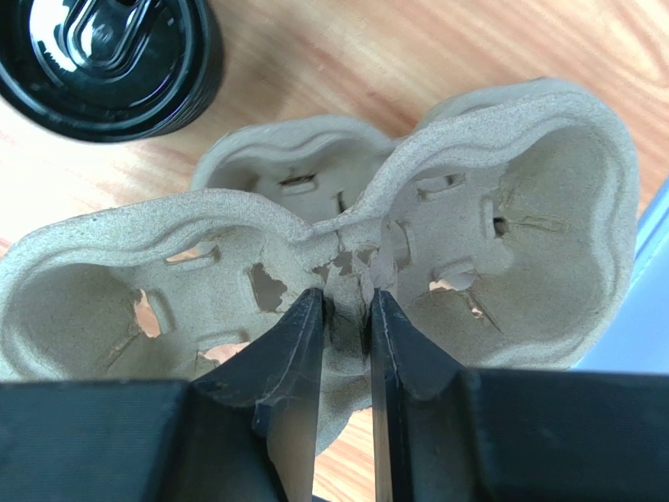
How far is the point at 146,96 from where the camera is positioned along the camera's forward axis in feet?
0.619

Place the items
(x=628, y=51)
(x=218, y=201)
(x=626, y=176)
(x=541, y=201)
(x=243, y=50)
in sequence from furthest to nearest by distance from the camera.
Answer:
1. (x=628, y=51)
2. (x=243, y=50)
3. (x=541, y=201)
4. (x=626, y=176)
5. (x=218, y=201)

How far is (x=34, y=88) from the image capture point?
180mm

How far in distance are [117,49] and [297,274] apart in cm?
12.8

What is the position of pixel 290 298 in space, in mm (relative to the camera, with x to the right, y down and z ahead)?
(-15, 16, 152)

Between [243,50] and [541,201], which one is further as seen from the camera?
[243,50]

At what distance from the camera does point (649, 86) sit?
28.4 centimetres

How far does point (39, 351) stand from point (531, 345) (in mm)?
164

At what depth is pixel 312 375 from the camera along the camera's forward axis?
0.107 m

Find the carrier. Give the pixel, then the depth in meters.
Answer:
[490,199], 0.186 meters

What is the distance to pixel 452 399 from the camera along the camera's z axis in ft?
0.125

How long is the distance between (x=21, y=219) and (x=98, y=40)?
0.434ft

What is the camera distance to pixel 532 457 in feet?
0.099

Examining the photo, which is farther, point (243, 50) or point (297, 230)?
point (243, 50)

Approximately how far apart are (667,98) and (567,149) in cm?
20.2

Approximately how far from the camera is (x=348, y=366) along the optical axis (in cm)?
14.7

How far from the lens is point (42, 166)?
0.256 m

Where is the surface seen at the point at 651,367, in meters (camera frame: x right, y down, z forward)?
(0.243, 0.090, 0.336)
